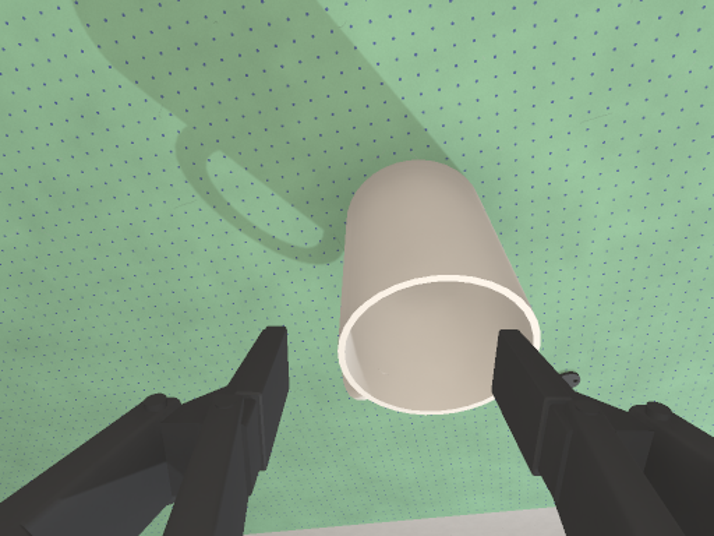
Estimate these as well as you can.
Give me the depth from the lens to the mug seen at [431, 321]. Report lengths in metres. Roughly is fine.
Its depth is about 0.26 metres.
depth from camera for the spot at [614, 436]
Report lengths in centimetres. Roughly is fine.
It's about 8 centimetres away.
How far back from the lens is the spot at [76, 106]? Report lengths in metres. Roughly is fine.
Somewhere near 0.23 metres.
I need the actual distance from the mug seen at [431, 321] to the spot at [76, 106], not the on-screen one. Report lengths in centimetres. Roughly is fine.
It comes to 23 centimetres.
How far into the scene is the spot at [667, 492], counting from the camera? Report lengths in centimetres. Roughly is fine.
Maybe 9 centimetres.
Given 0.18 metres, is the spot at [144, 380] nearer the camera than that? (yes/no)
no
